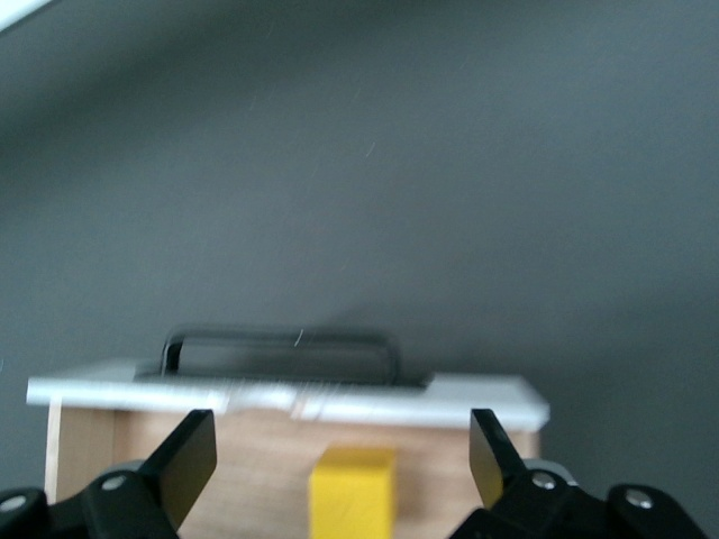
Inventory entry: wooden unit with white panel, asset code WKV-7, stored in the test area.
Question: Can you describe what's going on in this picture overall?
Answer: Two black gripper fingers reach in from the bottom corners, with a yellow block between them in view. Behind is a light wooden box-like piece with a white panel and a black handle on top. A plain dark grey surface fills most of the background.

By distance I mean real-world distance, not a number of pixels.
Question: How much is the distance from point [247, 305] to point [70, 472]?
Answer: 7.8in

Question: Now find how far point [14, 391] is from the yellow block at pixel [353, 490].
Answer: 17.4in

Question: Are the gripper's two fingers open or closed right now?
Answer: The gripper's fingers are open, with a wide gap between them.

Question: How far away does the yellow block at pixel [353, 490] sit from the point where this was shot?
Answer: 10.8in

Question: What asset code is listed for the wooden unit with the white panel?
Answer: The asset code listed is WKV-7.

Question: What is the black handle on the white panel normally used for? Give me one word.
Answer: Gripping

